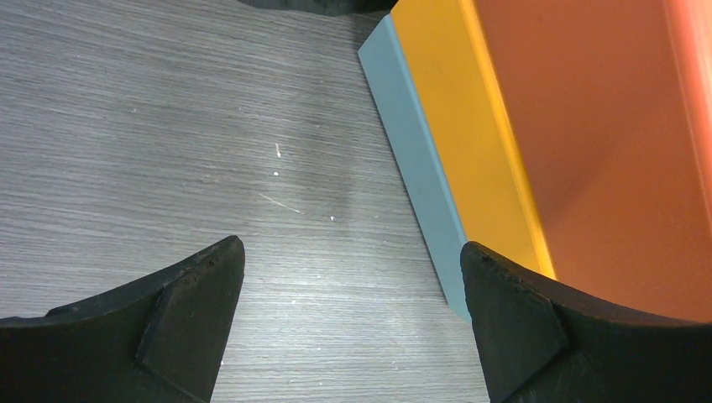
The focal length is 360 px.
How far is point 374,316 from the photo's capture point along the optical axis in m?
0.30

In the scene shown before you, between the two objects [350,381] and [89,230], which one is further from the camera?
[350,381]

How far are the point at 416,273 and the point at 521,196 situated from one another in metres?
0.16

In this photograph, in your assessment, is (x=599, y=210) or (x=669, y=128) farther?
(x=599, y=210)

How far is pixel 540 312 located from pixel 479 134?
10.9 centimetres

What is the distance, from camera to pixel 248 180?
27.1cm

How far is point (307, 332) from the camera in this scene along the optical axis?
29.1 centimetres

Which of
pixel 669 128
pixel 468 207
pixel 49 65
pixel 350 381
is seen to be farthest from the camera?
pixel 350 381

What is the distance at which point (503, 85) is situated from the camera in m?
0.15

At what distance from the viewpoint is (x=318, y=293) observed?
11.47 inches

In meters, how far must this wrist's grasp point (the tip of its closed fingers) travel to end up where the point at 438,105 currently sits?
0.10

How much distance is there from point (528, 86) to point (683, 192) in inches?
2.43

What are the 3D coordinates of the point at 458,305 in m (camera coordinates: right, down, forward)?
(0.086, 0.085, 0.304)

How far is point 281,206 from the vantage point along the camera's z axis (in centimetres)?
27.9

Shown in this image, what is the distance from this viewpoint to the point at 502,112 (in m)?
0.16

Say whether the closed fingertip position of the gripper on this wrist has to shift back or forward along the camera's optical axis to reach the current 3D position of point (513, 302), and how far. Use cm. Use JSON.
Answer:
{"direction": "back", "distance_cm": 5.1}

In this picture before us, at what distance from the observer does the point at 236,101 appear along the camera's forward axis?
0.27 metres

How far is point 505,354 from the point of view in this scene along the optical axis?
0.339 feet

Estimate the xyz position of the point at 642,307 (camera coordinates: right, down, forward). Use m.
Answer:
(0.102, 0.037, 0.127)

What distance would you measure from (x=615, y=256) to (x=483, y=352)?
0.06 metres

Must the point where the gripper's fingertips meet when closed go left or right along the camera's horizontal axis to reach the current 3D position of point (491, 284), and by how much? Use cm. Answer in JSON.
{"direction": "right", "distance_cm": 4.5}

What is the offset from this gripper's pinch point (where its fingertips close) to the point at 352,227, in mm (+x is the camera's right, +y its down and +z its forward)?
(0, 2, 145)

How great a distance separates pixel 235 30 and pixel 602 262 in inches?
10.40

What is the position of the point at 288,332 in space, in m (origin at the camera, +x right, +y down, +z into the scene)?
(-0.054, 0.103, 0.288)

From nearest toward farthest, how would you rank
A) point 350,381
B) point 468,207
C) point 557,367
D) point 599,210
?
point 557,367, point 599,210, point 468,207, point 350,381

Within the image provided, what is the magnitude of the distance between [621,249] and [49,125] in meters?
0.32

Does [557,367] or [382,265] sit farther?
[382,265]
